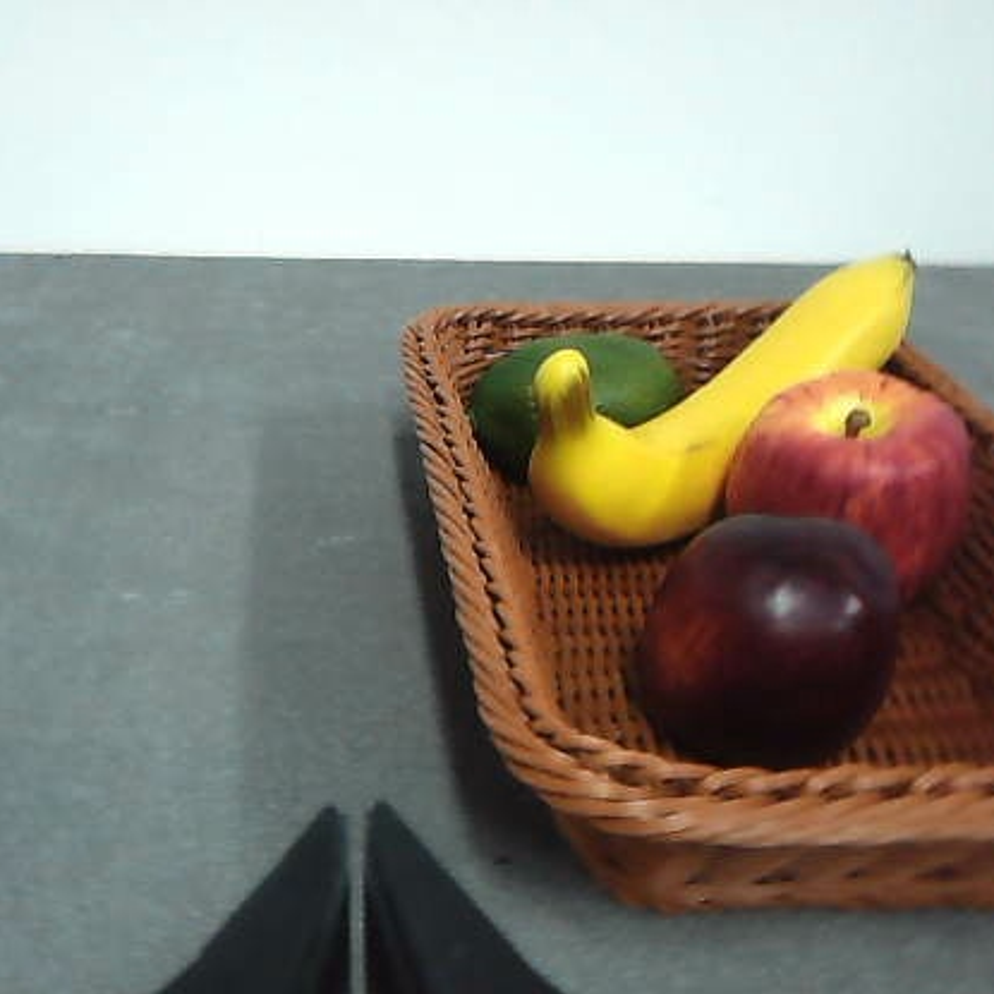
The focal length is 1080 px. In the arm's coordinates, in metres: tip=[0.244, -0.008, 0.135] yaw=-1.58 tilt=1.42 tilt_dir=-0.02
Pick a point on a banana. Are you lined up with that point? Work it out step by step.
Banana: pixel (724, 396)
Where the gripper would land if it went straight down: below the image
Offset right in the image ≈ 0.130 m
Offset up in the image ≈ 0.271 m
Image right, in the arm's axes = (cos(yaw), sin(yaw)) = (cos(-1.58), sin(-1.58)) = (-0.009, -1.000)
Image up, in the arm's axes = (-sin(yaw), cos(yaw)) = (1.000, -0.009)
Move = offset right × image right + offset up × image up = 0.130 × (-0.009, -1.000) + 0.271 × (1.000, -0.009) = (0.270, -0.132) m
New position = tip + move = (0.244, -0.008) + (0.270, -0.132) = (0.514, -0.140) m
Distance to move = √(0.270² + (-0.132)²) = 0.301 m
Lined up (within 0.02 m)? 0.301 ≥ 0.02, so no
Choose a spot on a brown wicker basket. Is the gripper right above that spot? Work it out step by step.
Brown wicker basket: pixel (724, 803)
Where the gripper would land if it went straight down: below the image
Offset right in the image ≈ 0.071 m
Offset up in the image ≈ 0.069 m
Image right, in the arm's axes = (cos(yaw), sin(yaw)) = (cos(-1.58), sin(-1.58)) = (-0.009, -1.000)
Image up, in the arm's axes = (-sin(yaw), cos(yaw)) = (1.000, -0.009)
Move = offset right × image right + offset up × image up = 0.071 × (-0.009, -1.000) + 0.069 × (1.000, -0.009) = (0.068, -0.072) m
New position = tip + move = (0.244, -0.008) + (0.068, -0.072) = (0.312, -0.080) m
Distance to move = √(0.068² + (-0.072)²) = 0.099 m
Lined up (within 0.02 m)? 0.099 ≥ 0.02, so no
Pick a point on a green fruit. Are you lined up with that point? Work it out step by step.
Green fruit: pixel (628, 377)
Where the gripper would land if it went straight down: below the image
Offset right in the image ≈ 0.101 m
Offset up in the image ≈ 0.294 m
Image right, in the arm's axes = (cos(yaw), sin(yaw)) = (cos(-1.58), sin(-1.58)) = (-0.009, -1.000)
Image up, in the arm's axes = (-sin(yaw), cos(yaw)) = (1.000, -0.009)
Move = offset right × image right + offset up × image up = 0.101 × (-0.009, -1.000) + 0.294 × (1.000, -0.009) = (0.293, -0.104) m
New position = tip + move = (0.244, -0.008) + (0.293, -0.104) = (0.537, -0.112) m
Distance to move = √(0.293² + (-0.104)²) = 0.311 m
Lined up (within 0.02 m)? 0.311 ≥ 0.02, so no
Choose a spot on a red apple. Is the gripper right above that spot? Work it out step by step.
Red apple: pixel (856, 468)
Where the gripper would land if it went straight down: below the image
Offset right in the image ≈ 0.143 m
Offset up in the image ≈ 0.195 m
Image right, in the arm's axes = (cos(yaw), sin(yaw)) = (cos(-1.58), sin(-1.58)) = (-0.009, -1.000)
Image up, in the arm's axes = (-sin(yaw), cos(yaw)) = (1.000, -0.009)
Move = offset right × image right + offset up × image up = 0.143 × (-0.009, -1.000) + 0.195 × (1.000, -0.009) = (0.194, -0.145) m
New position = tip + move = (0.244, -0.008) + (0.194, -0.145) = (0.438, -0.153) m
Distance to move = √(0.194² + (-0.145)²) = 0.242 m
Lined up (within 0.02 m)? 0.242 ≥ 0.02, so no
